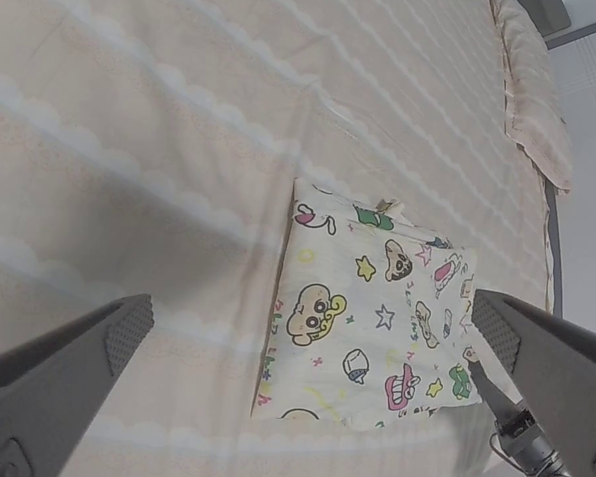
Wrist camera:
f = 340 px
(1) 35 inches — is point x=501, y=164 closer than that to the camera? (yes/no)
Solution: yes
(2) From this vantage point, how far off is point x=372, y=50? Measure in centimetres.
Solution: about 38.7 centimetres
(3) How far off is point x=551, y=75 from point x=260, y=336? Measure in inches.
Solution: about 54.7 inches
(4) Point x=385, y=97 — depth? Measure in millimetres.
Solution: about 398 millimetres
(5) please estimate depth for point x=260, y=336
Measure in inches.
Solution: about 10.5 inches
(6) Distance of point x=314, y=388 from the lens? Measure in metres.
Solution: about 0.262 metres
